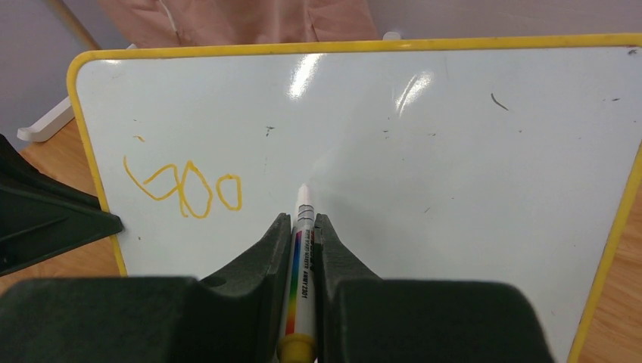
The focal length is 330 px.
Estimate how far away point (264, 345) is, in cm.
7.0
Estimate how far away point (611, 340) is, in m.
0.290
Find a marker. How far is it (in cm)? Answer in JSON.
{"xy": [297, 343], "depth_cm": 7.6}
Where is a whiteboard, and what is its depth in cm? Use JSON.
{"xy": [460, 150], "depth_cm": 18.8}
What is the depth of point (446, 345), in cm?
3.1
